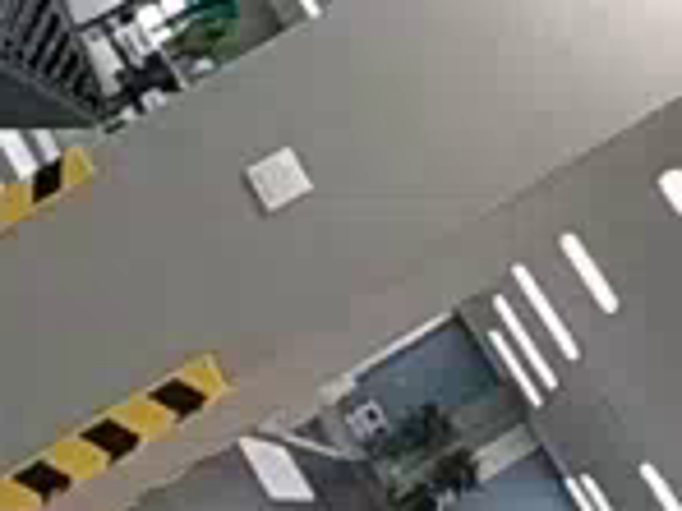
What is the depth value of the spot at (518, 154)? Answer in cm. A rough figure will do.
The depth is 245 centimeters.

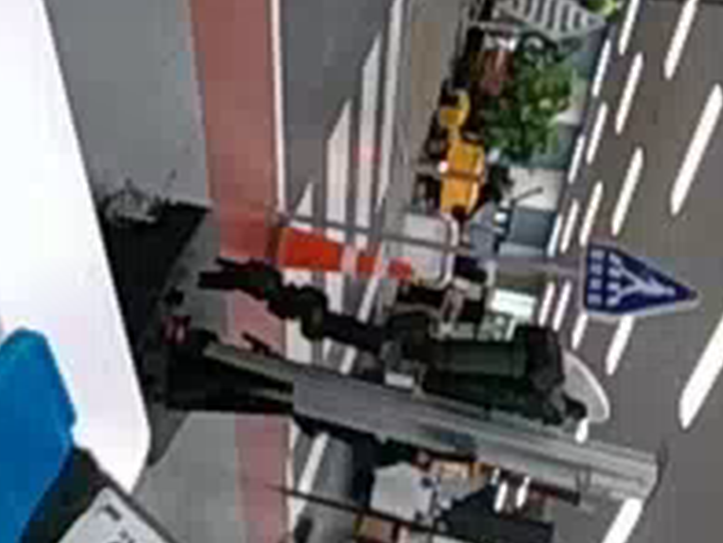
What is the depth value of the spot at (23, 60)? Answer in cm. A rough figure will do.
The depth is 52 centimeters.

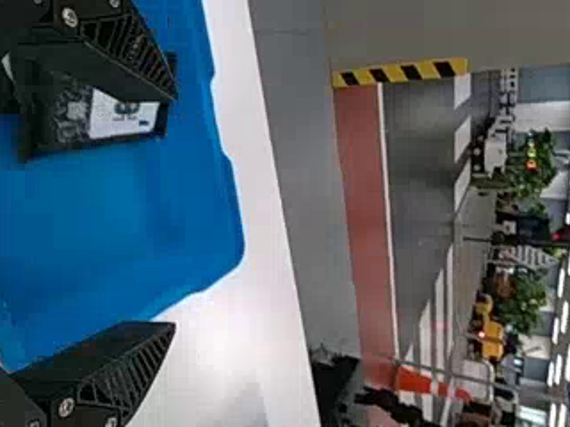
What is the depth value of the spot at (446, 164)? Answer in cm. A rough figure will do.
The depth is 579 centimeters.

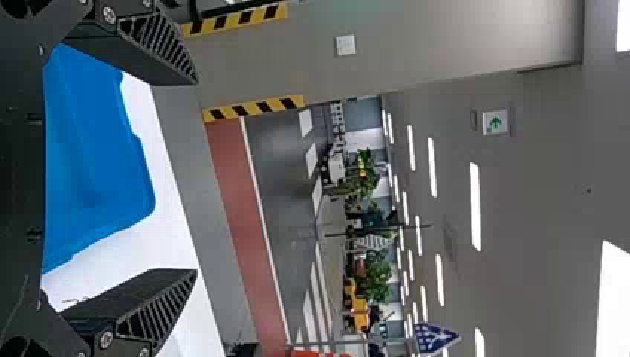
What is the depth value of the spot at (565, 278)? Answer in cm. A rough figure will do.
The depth is 264 centimeters.

